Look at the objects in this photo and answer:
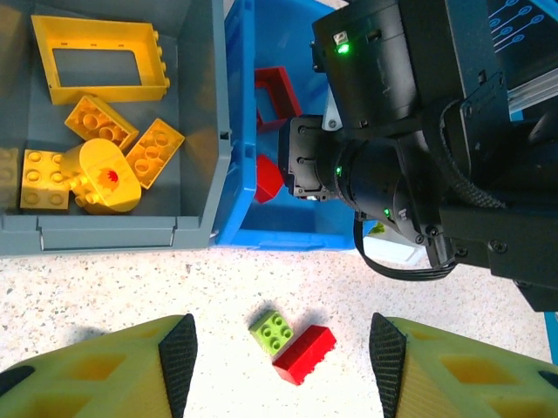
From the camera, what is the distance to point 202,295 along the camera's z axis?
1.091 feet

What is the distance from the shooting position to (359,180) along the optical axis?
0.654 ft

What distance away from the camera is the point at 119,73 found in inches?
13.12

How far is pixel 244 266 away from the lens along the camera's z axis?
359 millimetres

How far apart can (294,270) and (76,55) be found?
1.011 feet

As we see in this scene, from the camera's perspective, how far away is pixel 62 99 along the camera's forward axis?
0.29m

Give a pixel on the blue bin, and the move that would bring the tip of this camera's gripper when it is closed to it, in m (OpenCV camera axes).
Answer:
[237, 157], offset (-0.033, -0.074, 0.171)

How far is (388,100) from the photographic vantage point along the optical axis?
0.495 ft

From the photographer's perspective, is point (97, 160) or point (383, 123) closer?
point (383, 123)

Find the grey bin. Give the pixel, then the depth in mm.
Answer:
[210,114], 264 mm

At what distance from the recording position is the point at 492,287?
559 mm

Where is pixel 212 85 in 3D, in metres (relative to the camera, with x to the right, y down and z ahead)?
(-0.052, -0.095, 0.262)

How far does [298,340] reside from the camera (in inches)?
14.37

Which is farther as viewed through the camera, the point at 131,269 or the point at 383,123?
the point at 131,269

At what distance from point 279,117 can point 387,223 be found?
0.863 ft

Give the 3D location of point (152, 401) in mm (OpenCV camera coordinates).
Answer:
(-24, 37, 65)

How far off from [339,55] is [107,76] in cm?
26.7

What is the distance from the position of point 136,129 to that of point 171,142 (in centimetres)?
3.9

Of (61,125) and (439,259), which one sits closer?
(439,259)

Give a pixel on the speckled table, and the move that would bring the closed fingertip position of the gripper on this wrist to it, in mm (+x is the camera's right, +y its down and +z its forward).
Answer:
(105,279), offset (-153, 28, 202)
